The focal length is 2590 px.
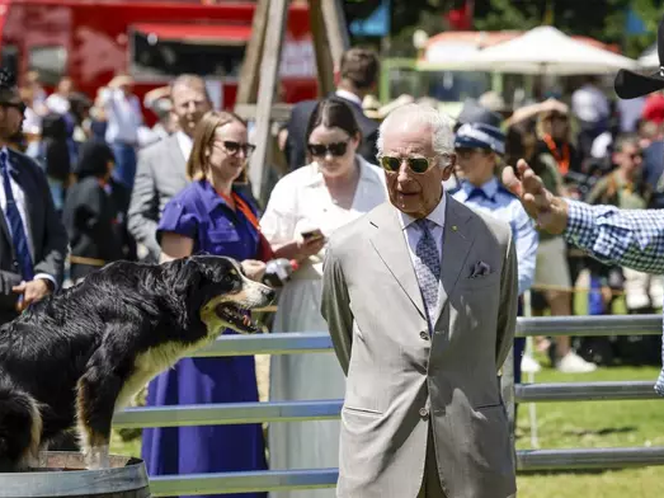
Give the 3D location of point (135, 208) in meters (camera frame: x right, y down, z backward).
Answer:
(-1.25, -0.25, -16.39)

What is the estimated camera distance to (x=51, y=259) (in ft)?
45.2

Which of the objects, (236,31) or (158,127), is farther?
(236,31)

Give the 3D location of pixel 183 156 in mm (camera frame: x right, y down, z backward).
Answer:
(-950, -588, -16524)

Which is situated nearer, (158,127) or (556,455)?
(556,455)

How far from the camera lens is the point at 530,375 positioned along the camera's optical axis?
22.6 meters

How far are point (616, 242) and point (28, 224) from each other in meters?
6.91

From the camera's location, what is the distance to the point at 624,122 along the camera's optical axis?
175 ft

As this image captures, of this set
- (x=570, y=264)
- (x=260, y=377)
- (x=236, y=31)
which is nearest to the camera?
(x=260, y=377)

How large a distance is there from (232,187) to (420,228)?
183 inches

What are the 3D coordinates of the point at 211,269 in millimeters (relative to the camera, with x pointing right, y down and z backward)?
(-489, 85, -10488)

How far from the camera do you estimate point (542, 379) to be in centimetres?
2485

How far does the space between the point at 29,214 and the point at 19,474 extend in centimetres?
575

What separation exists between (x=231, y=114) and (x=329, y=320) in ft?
13.1

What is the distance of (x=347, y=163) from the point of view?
1345cm

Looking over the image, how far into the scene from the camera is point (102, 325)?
31.4 ft

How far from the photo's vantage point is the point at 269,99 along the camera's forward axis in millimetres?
19252

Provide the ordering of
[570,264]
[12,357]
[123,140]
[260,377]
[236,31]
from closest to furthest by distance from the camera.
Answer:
[12,357] < [260,377] < [570,264] < [123,140] < [236,31]

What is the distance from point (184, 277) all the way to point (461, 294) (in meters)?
1.60

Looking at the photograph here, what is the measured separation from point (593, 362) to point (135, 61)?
27.1 meters

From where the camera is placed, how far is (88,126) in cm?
4356

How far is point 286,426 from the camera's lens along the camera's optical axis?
45.0ft
